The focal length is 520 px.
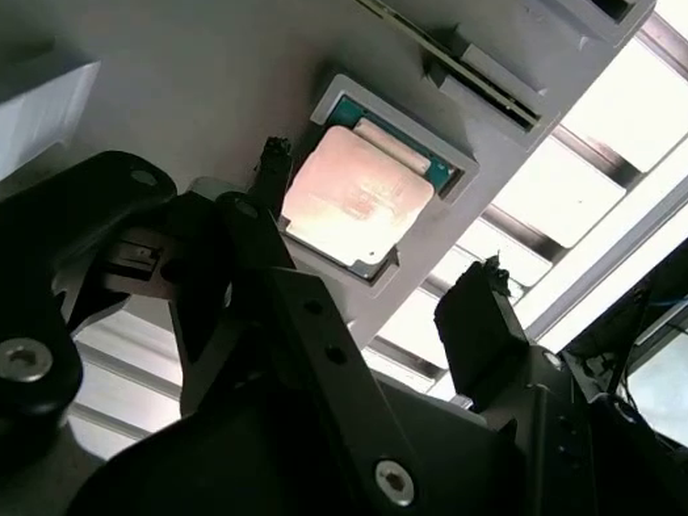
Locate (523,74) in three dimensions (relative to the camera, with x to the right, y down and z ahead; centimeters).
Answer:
(5.9, -6.0, 17.1)

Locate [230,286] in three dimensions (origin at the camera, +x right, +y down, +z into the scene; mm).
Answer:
(-22, 6, 103)

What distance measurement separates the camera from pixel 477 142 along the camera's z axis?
183mm

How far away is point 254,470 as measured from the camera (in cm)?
6.5

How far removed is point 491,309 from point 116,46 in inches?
5.60

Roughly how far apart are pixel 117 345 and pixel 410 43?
18.4cm

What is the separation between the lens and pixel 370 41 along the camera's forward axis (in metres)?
0.166

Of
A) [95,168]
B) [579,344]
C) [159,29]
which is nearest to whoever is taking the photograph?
[95,168]

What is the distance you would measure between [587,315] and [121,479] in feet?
0.724

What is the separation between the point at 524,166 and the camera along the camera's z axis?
0.195m

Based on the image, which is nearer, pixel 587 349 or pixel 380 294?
pixel 380 294

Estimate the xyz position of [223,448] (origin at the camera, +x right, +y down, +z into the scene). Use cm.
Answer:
(-1.5, 2.4, 6.5)

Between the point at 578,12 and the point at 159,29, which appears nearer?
the point at 578,12

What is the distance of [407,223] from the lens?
7.21 inches

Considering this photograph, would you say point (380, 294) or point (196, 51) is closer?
point (196, 51)

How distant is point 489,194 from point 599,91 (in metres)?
0.051

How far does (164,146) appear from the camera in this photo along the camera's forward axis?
184 mm

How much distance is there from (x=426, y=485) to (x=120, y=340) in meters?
0.210

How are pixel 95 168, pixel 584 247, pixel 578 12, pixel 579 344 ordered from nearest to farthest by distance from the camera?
1. pixel 95 168
2. pixel 578 12
3. pixel 584 247
4. pixel 579 344

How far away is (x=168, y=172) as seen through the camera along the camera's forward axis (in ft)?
0.621

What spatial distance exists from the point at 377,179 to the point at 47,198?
0.109 m

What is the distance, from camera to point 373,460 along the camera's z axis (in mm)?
64

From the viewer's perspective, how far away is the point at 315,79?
6.79 inches
